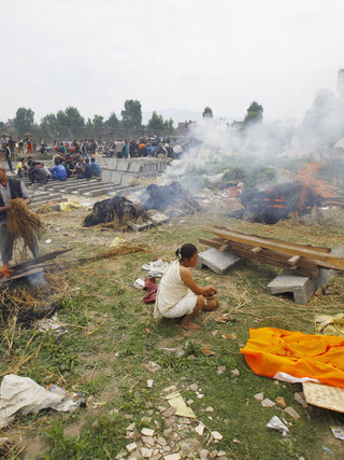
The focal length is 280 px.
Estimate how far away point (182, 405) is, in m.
2.646
